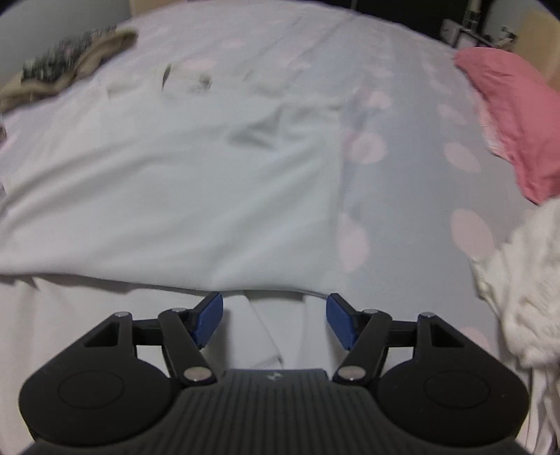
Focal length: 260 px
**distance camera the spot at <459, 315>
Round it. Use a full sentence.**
The photo places the spot at <459, 315> at a depth of 0.19 m.

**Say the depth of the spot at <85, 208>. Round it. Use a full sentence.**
Looking through the camera, the spot at <85, 208> is about 0.21 m away.

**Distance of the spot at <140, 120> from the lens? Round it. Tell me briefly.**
The depth at the spot at <140, 120> is 0.30 m.

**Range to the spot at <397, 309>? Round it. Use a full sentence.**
From the lens, the spot at <397, 309> is about 0.20 m away.

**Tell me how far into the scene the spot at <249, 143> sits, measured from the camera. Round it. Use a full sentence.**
Along the camera's viewing axis, the spot at <249, 143> is 0.28 m out.

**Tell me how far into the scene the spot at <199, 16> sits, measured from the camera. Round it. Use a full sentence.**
From the lens, the spot at <199, 16> is about 0.67 m away.

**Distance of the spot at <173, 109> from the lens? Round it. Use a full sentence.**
The estimated depth of the spot at <173, 109> from the camera is 0.32 m.

